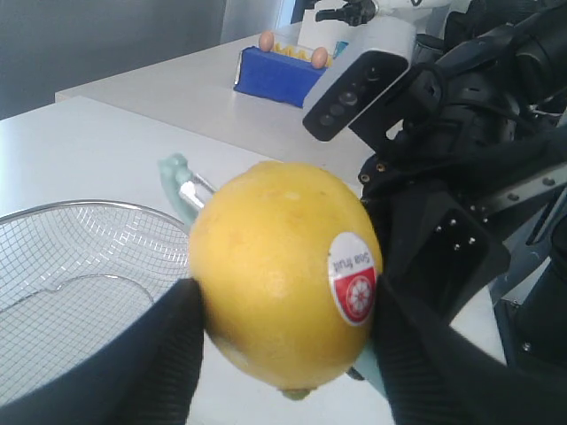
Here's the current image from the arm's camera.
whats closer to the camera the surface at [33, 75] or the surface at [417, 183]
surface at [417, 183]
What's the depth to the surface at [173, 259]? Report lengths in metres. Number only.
0.426
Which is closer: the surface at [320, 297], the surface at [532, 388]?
surface at [532, 388]
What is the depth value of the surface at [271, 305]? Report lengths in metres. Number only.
0.098
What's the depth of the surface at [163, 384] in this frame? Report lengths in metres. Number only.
0.086
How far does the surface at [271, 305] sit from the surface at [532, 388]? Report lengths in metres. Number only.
0.051
